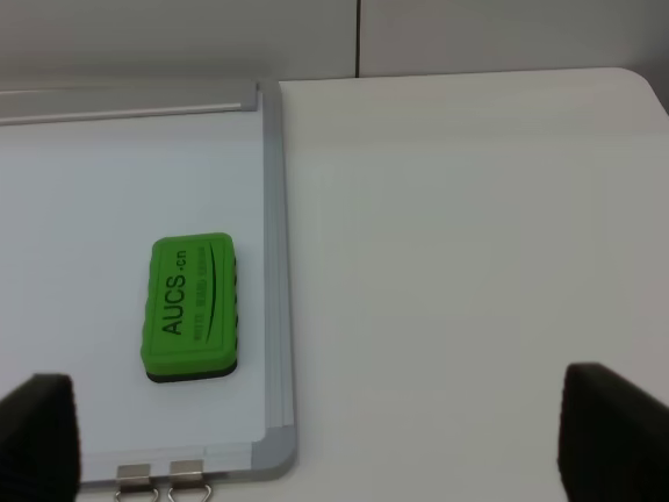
The remaining forward travel before the fingers are even with the green eraser near (189, 330) is 11.0 inches.
